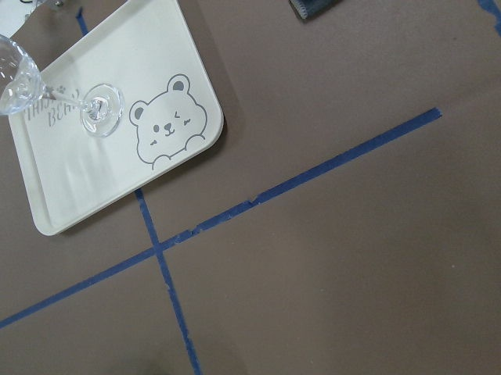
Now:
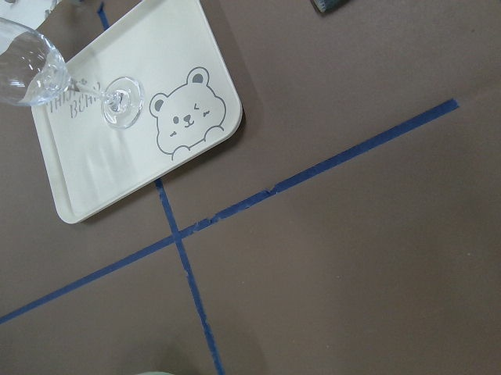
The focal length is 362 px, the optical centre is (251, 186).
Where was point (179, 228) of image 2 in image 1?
[160, 240]
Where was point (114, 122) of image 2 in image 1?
[94, 130]
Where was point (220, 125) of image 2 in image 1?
[201, 134]
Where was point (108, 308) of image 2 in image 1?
[87, 323]
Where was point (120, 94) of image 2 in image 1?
[100, 102]
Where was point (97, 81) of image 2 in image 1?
[76, 88]
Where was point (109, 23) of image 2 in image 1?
[88, 29]
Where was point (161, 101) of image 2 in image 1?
[141, 109]
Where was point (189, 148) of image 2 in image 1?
[169, 157]
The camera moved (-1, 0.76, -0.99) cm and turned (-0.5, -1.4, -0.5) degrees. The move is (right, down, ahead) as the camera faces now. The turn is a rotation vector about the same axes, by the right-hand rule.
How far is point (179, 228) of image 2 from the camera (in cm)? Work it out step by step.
Match in image 1: (160, 240)
Lens distortion: small
Without the rotation = (160, 240) rotated by (0.5, 1.4, 0.5) degrees = (169, 236)
Shift in x = 169 - 179 = -10 px
Pixels from centre = 169 - 251 = -82 px
Depth = (focal length * move right - pixels from centre * move ahead) / shift = (362 * (-1) - (-82) * (-0.99)) / (-10) = (-362 - 81.18) / (-10) = -443.18 / (-10) = 44.3 cm
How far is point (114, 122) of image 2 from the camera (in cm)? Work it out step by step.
Match in image 1: (94, 130)
Lens distortion: small
Without the rotation = (94, 130) rotated by (0.5, 1.4, 0.5) degrees = (105, 126)
Shift in x = 105 - 114 = -9 px, too small to triangulate
Depth ~ 48.6 cm
